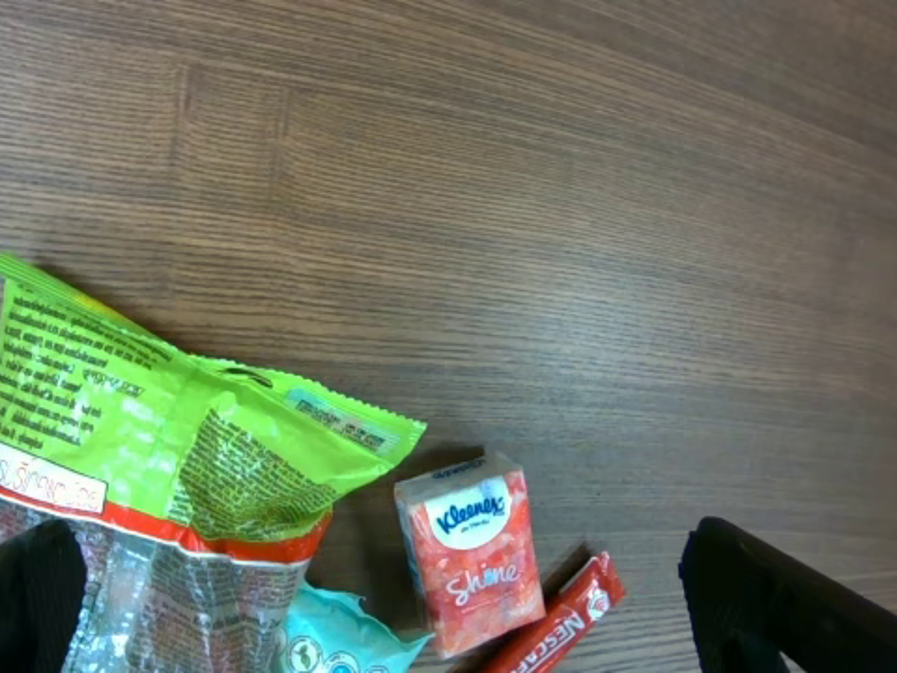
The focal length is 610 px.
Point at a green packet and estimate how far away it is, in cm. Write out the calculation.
Position in the image: (191, 449)
Endpoints: (129, 532), (201, 356)
Span in the image = √((201 − 129)² + (532 − 356)²) = 190 px
Actual span ≈ 5.8 cm
Depth = focal length × actual span / span in the image = 610 × 5.8 / 190 = 18.6 cm
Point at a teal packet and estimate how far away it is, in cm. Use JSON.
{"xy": [337, 642], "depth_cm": 23.1}
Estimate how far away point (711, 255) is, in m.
0.317
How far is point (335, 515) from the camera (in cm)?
25.4
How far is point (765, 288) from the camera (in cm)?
33.6
